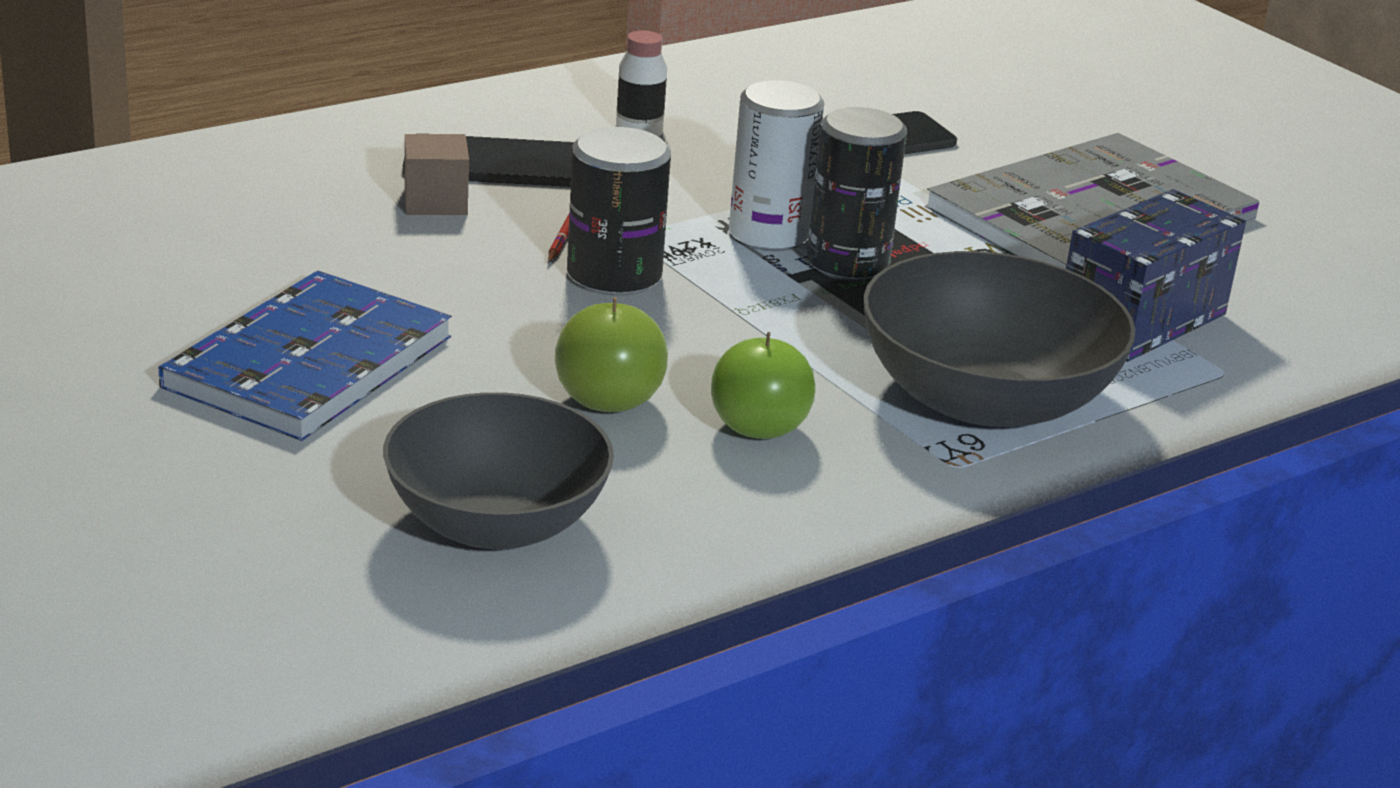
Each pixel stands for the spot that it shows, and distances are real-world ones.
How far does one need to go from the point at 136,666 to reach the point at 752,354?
460 millimetres

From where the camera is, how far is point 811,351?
161.0 centimetres

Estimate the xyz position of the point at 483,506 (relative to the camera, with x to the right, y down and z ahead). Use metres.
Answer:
(-0.138, 0.072, 1.396)

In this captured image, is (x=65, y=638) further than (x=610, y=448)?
No

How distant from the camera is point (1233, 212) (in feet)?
6.043

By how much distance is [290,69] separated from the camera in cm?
424.8

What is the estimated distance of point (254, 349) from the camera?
1.520 m

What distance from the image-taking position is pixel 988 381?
1460mm

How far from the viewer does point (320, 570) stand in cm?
133.0

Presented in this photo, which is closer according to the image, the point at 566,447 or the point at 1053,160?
the point at 566,447

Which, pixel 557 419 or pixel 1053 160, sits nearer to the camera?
pixel 557 419

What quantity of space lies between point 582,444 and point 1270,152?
0.875 meters

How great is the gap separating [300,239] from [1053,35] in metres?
0.876

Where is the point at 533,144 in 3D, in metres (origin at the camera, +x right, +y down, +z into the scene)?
(-0.142, -0.213, 1.874)

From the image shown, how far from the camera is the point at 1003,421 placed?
4.908ft

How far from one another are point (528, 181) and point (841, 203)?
0.952 feet

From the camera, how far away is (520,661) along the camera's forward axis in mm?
1267
